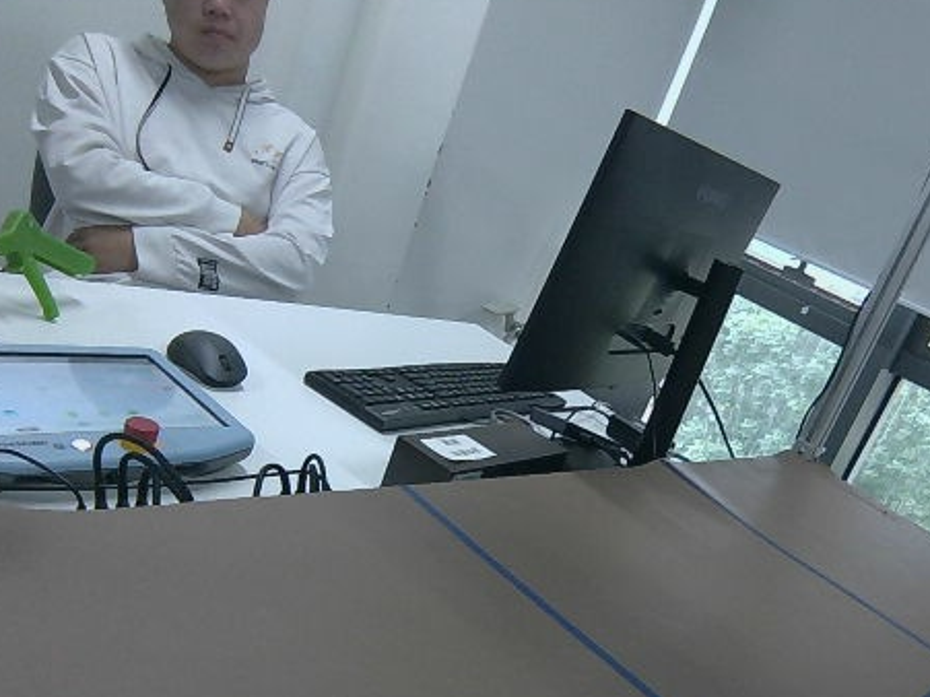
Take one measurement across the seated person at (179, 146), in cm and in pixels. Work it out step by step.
True size: about 45.1 cm
Edge pixels: (49, 181), (297, 116)
Size in pixels = sqrt((297 - 49)^2 + (181 - 116)^2) = 256 px
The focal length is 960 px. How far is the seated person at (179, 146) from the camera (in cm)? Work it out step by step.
Distance = focal length * true size / size in pixels = 960 * 45.1 / 256 = 169.1 cm
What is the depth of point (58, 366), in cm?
93.0
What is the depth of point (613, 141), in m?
0.98
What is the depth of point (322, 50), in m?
2.31
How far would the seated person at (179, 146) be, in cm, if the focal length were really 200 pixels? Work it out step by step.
Distance = focal length * true size / size in pixels = 200 * 45.1 / 256 = 35.2 cm
